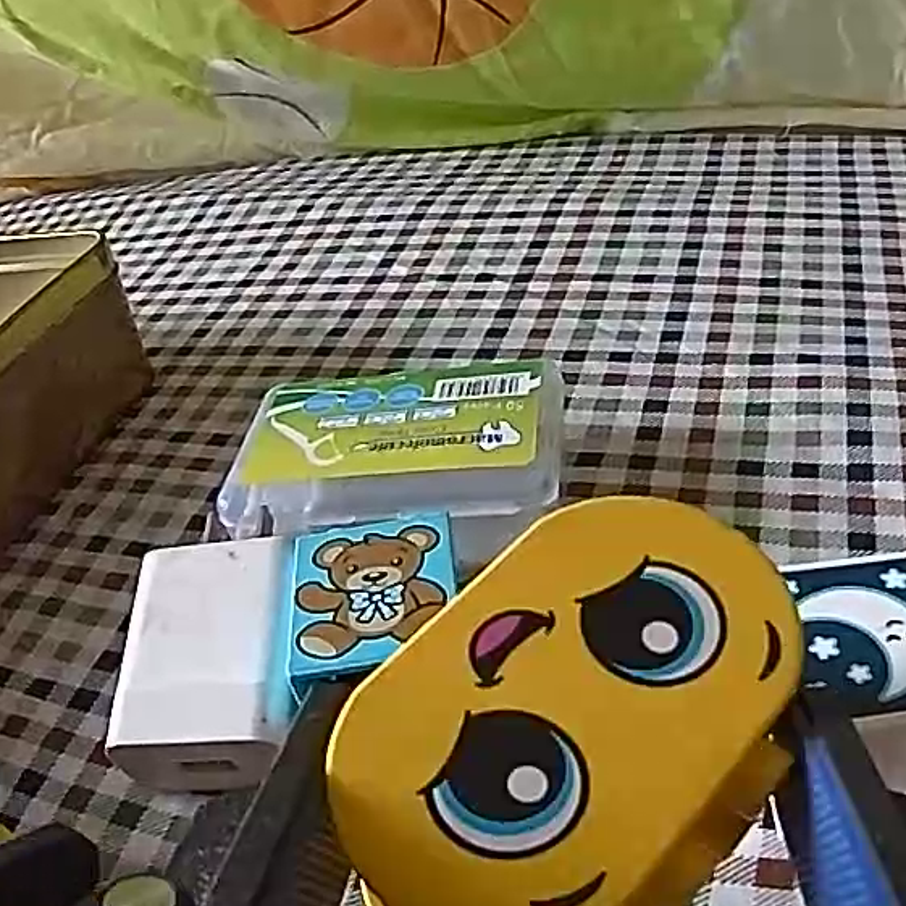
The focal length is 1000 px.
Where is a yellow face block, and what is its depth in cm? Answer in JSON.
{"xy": [559, 758], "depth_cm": 10.1}
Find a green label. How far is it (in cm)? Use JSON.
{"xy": [470, 415], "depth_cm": 22.6}
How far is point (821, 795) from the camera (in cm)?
9.9
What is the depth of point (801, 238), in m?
0.34
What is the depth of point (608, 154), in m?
0.42
